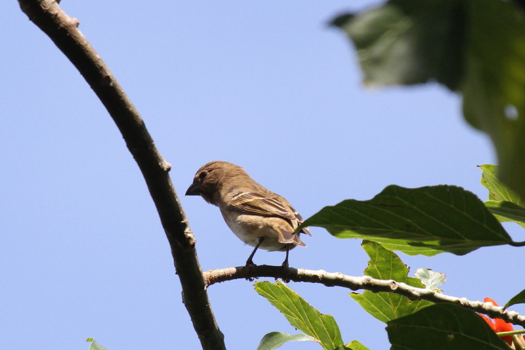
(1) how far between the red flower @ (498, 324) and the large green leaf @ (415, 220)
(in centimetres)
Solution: 14.8 cm.
